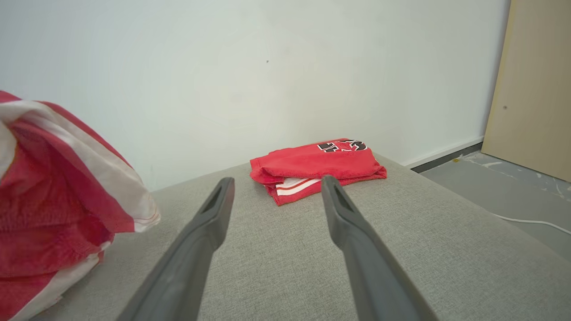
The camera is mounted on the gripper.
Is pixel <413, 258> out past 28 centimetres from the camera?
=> No
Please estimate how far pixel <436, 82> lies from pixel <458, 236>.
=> Approx. 73.2 centimetres
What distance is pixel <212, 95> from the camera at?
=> Approx. 56.5 centimetres
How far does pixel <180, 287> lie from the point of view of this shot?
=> Approx. 5.9 centimetres
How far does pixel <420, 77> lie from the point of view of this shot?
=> Approx. 72.1 centimetres
